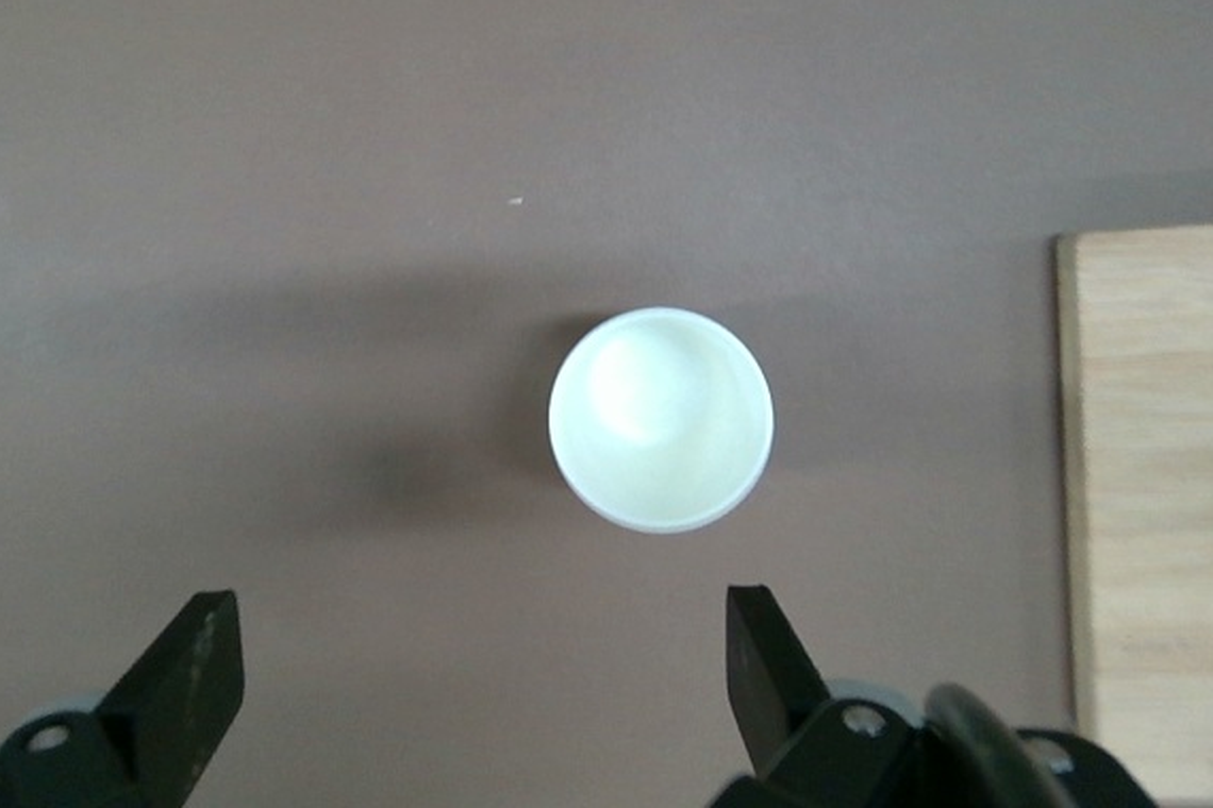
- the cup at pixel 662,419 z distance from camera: 13.6 in.
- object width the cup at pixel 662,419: 3.4 in.
